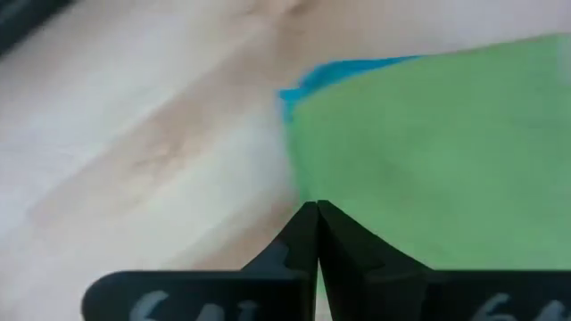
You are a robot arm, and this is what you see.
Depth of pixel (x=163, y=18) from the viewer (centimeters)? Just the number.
20
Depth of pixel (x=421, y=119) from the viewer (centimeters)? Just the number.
18
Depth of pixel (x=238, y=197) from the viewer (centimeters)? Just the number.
20
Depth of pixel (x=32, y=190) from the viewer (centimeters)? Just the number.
20
